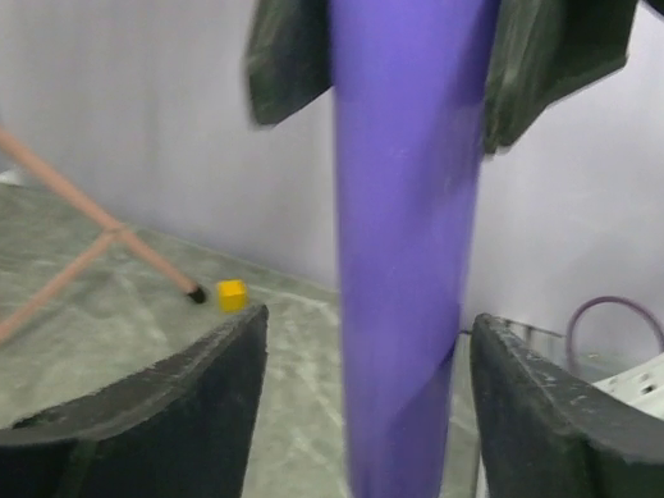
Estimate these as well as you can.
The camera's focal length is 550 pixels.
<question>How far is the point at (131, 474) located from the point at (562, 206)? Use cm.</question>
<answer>approx 60.6 cm</answer>
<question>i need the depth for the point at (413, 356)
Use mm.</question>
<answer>That's 134 mm.</answer>
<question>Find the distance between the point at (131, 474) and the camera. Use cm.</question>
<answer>7.4 cm from the camera.</answer>
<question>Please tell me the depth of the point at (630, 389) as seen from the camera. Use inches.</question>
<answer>14.4 in, roughly.</answer>
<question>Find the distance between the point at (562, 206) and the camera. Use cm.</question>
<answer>Around 60.2 cm.</answer>
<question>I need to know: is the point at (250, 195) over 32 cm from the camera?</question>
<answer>Yes</answer>
